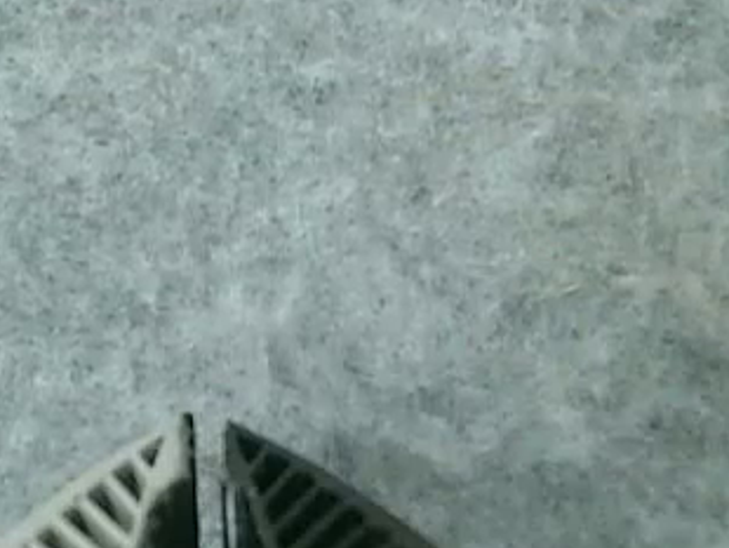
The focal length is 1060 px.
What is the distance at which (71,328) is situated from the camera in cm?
16.7

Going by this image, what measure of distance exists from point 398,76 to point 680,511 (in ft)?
0.277

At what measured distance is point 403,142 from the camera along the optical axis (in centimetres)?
18.0

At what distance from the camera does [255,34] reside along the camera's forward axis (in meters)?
0.187

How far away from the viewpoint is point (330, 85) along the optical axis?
18.3cm

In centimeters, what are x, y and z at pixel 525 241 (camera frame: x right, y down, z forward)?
(2.6, -0.5, 17.4)

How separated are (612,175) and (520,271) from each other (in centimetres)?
2.3

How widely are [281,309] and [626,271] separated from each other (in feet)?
0.183

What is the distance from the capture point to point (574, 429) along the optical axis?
0.163m

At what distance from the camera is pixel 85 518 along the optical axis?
107mm

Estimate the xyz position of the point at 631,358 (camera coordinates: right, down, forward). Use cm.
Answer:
(4.2, 1.3, 16.7)

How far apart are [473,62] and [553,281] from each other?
0.137 feet

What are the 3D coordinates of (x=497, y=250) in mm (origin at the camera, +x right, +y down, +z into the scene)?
(21, -4, 173)

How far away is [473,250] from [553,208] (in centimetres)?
1.5

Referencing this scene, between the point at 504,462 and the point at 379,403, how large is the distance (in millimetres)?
21

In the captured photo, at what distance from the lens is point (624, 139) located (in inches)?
7.13

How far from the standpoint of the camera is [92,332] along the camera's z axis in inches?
6.55

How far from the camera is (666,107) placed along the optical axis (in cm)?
18.3
